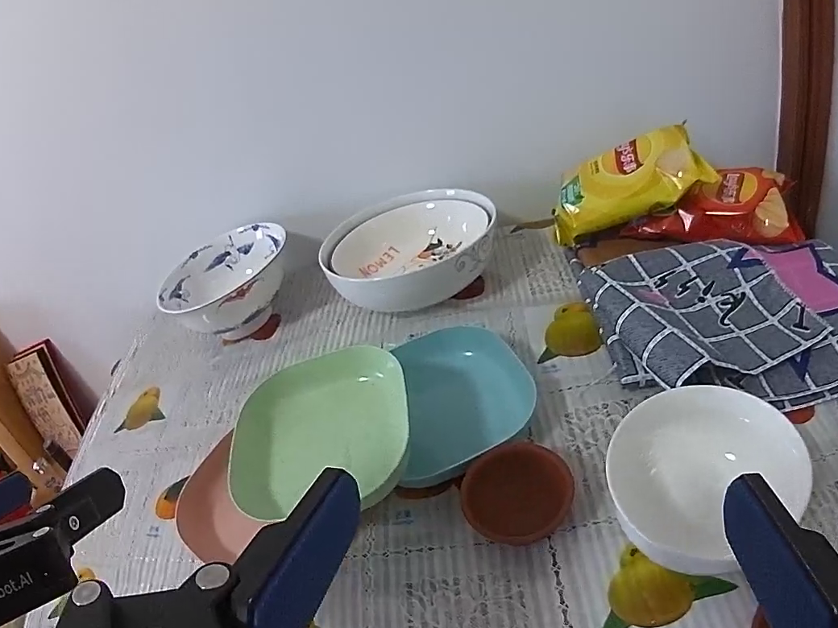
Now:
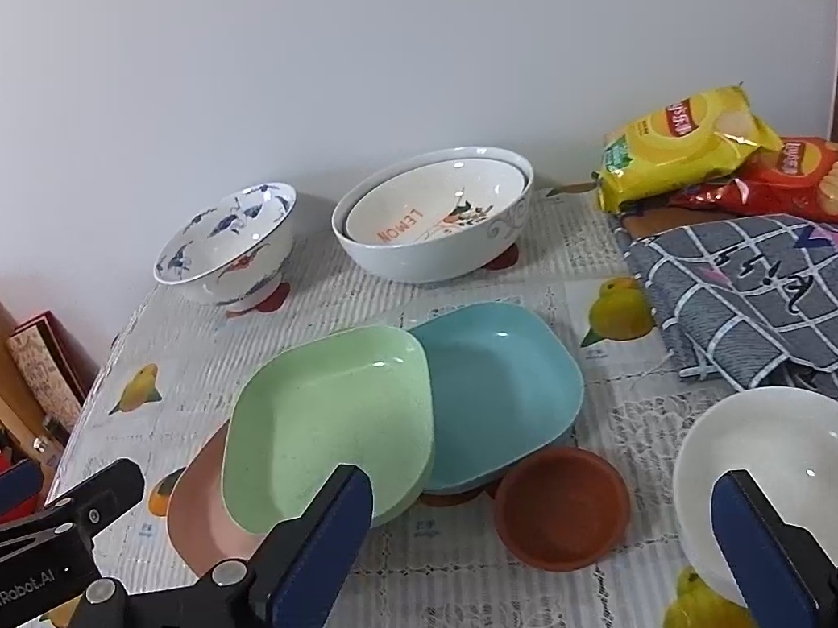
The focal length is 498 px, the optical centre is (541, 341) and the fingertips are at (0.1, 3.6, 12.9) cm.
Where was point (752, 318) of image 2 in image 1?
[682, 330]
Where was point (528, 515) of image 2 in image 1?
[489, 500]
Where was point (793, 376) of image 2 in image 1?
[721, 379]
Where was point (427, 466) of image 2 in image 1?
[400, 465]
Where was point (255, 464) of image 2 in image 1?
[258, 467]
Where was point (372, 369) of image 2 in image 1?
[357, 383]
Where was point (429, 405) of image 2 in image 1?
[405, 414]
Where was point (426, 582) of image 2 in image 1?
[404, 561]
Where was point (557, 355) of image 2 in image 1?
[515, 370]
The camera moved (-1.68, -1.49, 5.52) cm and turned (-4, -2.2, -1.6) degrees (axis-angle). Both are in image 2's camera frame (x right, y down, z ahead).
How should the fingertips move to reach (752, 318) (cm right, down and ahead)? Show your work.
Same point in image 1: (682, 330)
Lens distortion: too large to triangulate
Depth by eye ≈ 28.8 cm
Right of the camera ≈ 13.1 cm
Down from the camera ≈ -1.4 cm
Offset = (right, down, depth) − fingertips = (13.1, -1.4, 28.8) − (0.1, 3.6, 12.9) = (13.0, -5.0, 15.9) cm
Between the fingers? no
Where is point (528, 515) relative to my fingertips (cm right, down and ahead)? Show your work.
Same point in image 1: (489, 500)
Lens distortion: small
Without the rotation = (489, 500) rotated by (4, 2.2, 1.6) degrees = (505, 461)
Shift in y = 461 − 515 = -54 px
Pixels from centre = 461 − 341 = 120 px
Depth = (focal length × move down − pixels from centre × move ahead) / shift = (498 × (-1.49) − 120 × 5.52) / (-54) = (-742.02 − 662.4) / (-54) = -1404.42 / (-54) = 26.0 cm
Right of the camera ≈ -0.7 cm
Down from the camera ≈ 9.5 cm
Offset = (right, down, depth) − fingertips = (-0.7, 9.5, 26.0) − (0.1, 3.6, 12.9) = (-0.8, 5.9, 13.1) cm
Between the fingers? no
